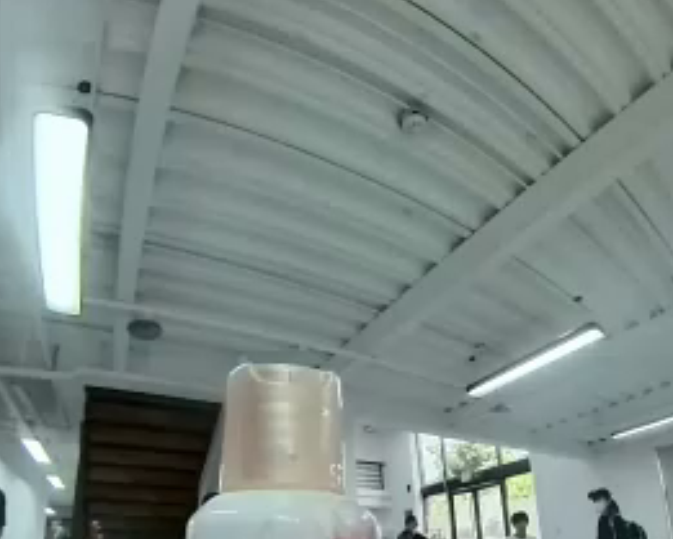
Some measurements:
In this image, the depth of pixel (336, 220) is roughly 2.12 meters.
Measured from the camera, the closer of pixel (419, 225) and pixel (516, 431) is pixel (419, 225).
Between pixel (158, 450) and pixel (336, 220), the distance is 2.90 meters.
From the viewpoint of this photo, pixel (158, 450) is 3.32 meters away.
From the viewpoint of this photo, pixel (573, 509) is 4.79 meters away.
